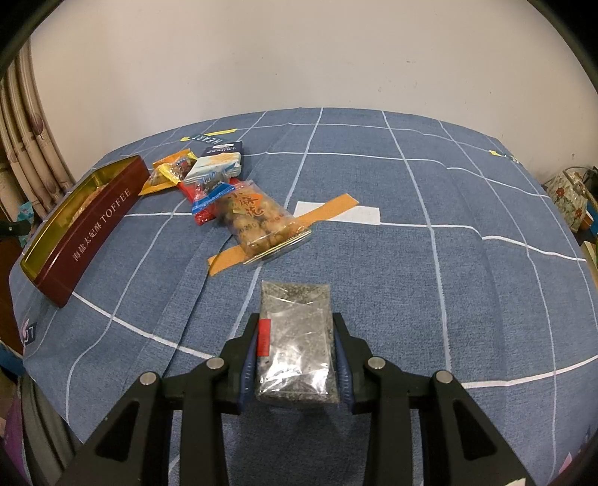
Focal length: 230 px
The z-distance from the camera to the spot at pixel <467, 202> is 18.6 centimeters.
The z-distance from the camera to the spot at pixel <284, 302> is 11.0 centimeters.
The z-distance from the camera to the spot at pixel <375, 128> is 32.1 centimeters.
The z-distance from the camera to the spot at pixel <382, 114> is 37.1 centimeters.
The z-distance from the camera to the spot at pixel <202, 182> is 18.6 centimeters.
